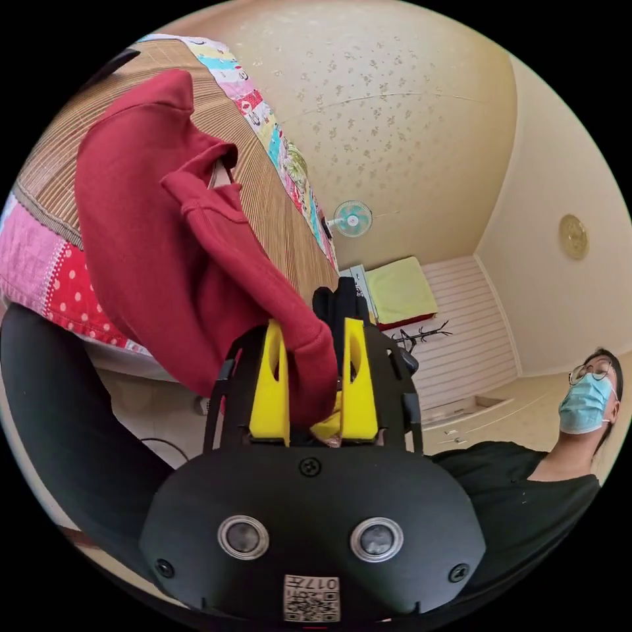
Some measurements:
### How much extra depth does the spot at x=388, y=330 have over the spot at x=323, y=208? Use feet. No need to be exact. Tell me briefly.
About 3 feet.

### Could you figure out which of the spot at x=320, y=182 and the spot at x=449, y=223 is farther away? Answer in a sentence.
It would be the spot at x=449, y=223.

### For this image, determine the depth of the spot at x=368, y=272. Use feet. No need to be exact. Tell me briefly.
Close to 10 feet.

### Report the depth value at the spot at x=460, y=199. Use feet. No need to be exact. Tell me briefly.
Approximately 6 feet.

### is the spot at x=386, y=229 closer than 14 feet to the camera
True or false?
True.

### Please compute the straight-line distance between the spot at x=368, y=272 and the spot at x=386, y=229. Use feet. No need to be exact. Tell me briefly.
About 3 feet, straight-line.

